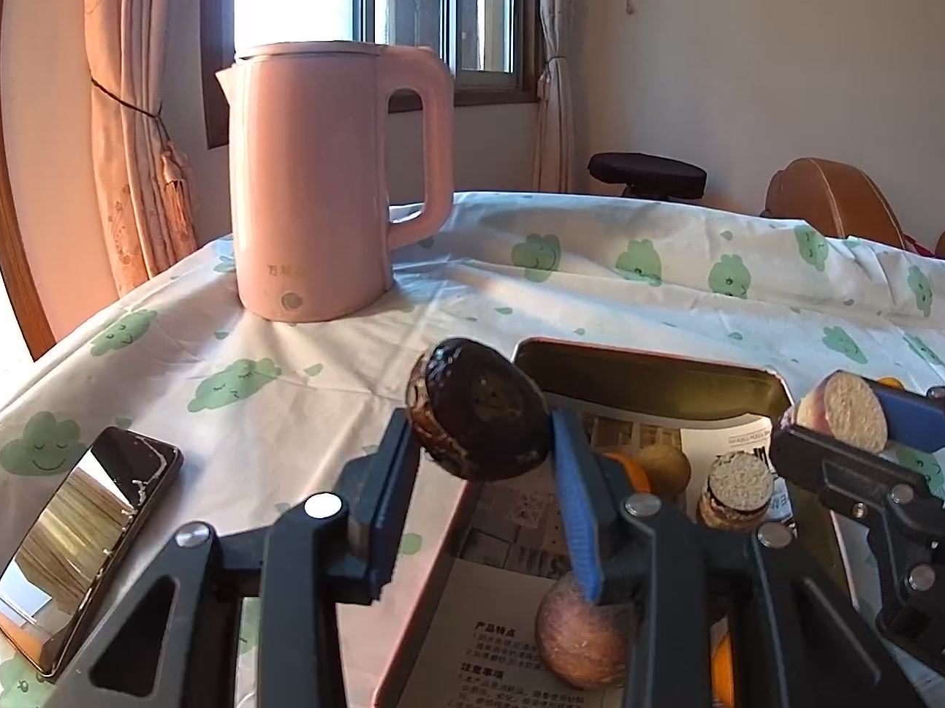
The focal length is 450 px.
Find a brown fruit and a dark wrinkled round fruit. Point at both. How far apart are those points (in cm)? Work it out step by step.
Brown fruit: at (581, 638), depth ≈ 10.1 cm
Dark wrinkled round fruit: at (479, 419), depth ≈ 10.5 cm
Gap in the image plane ≈ 7.5 cm
Depth gap = 10.5 - 10.1 = 0.4 cm
Total distance = √(gap in the image plane² + depth gap²) = √(7.5² + 0.4²) = 7.5 cm
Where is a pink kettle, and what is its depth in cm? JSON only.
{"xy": [321, 188], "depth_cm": 30.2}
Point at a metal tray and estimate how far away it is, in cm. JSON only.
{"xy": [643, 356], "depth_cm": 22.3}
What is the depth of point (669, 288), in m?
0.366
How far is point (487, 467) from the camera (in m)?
0.103
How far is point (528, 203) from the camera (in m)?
0.433
